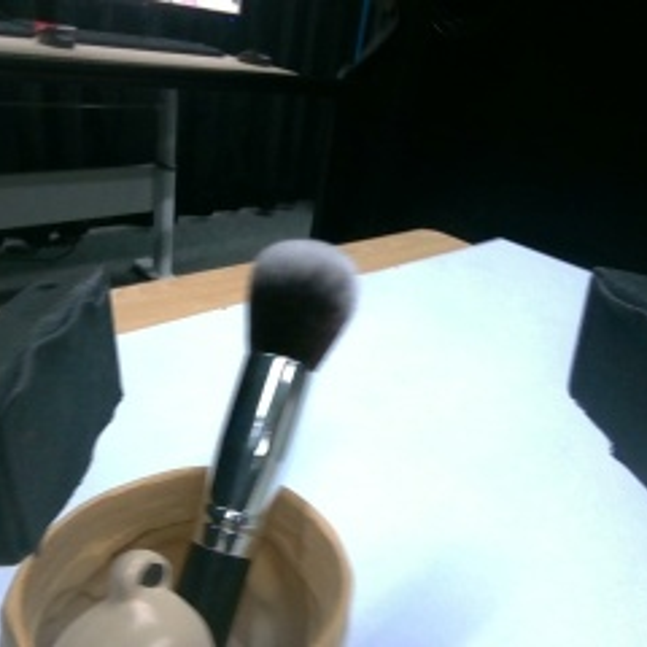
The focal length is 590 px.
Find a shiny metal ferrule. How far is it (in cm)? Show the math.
Pixel: (273, 376)
Edges: (221, 552), (282, 357)
Span in the image = √((282 − 221)² + (552 − 357)²) = 204 px
Real span ≈ 5.0 cm
Distance = focal length × real span ÷ span in the image = 590 × 5.0 ÷ 204 = 14.5 cm
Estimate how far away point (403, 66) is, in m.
1.32
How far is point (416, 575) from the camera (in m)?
0.24
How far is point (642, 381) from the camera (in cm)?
8.6
